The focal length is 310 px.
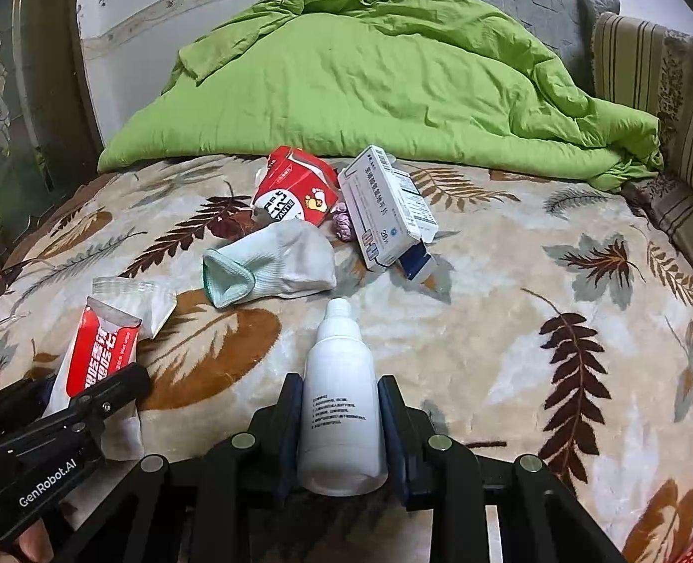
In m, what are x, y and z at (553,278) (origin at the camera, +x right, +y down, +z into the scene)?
(0.184, -0.006, 0.227)

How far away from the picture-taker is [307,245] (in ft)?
0.678

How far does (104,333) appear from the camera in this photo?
131 mm

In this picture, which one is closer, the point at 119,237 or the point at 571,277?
the point at 571,277

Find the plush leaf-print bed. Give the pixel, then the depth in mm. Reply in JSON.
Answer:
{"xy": [518, 318], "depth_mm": 192}

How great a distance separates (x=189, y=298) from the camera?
0.729ft

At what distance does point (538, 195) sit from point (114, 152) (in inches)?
32.93

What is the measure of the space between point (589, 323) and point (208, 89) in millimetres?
690

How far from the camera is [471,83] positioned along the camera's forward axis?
472mm

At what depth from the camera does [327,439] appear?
0.269 ft

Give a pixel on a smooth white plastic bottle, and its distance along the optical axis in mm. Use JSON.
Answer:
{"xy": [341, 408], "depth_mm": 89}

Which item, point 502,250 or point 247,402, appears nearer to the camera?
point 247,402

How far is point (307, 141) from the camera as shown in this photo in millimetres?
461

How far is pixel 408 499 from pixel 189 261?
270 mm

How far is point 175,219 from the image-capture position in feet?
1.010

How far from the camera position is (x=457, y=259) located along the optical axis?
0.821ft

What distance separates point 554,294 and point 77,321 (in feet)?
1.351

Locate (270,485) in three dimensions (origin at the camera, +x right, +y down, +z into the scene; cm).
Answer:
(-1.8, 4.9, 6.1)

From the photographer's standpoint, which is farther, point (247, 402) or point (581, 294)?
point (581, 294)
